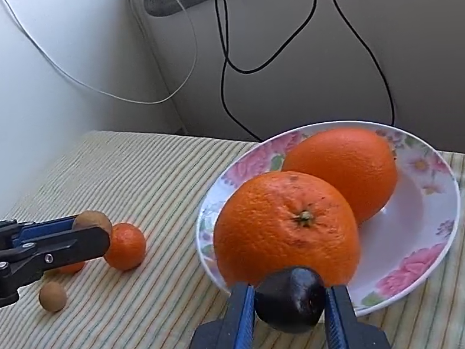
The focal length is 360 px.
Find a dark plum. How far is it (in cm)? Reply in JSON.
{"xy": [290, 300], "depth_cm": 11.1}
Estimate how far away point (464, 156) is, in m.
0.277
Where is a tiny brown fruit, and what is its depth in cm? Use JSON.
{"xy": [53, 298], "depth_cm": 25.5}
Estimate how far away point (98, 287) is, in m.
0.273
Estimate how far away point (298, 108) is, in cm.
56.1
